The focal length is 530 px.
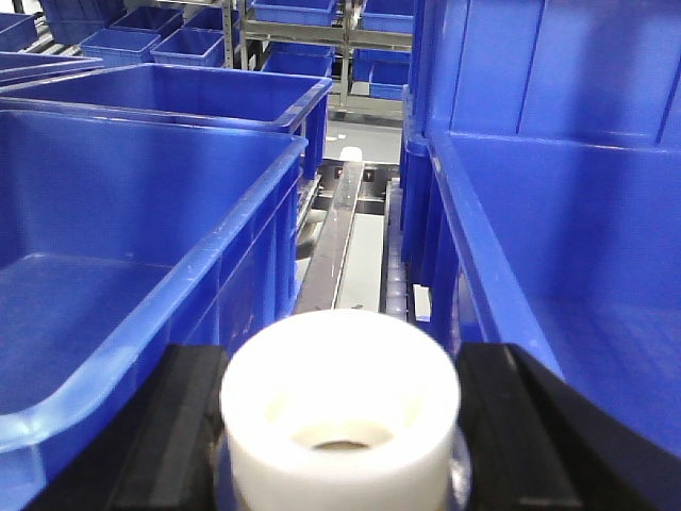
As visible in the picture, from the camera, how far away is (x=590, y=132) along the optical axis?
1.646ft

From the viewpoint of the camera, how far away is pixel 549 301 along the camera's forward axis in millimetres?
545

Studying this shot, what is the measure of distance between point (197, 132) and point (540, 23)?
1.099 ft

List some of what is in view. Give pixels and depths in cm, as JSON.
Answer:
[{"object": "shelf track", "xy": [335, 257], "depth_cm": 60.8}]

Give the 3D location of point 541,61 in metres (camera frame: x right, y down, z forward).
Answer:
(0.187, -0.163, 0.488)

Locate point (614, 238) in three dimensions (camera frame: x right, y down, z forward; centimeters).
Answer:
(27.0, 0.1, 51.8)

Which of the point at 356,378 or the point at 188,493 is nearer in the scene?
the point at 188,493

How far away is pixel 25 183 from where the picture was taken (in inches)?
21.37

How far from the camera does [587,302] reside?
1.784ft

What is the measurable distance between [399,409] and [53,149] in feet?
1.795

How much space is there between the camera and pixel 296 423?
0.333 ft

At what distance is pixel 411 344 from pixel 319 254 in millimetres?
508

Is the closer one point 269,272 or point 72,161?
point 269,272

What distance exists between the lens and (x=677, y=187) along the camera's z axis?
49.2 centimetres

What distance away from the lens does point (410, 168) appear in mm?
571

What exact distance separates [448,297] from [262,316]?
154mm

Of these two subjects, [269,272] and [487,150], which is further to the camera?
[487,150]

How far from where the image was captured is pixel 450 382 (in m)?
0.095
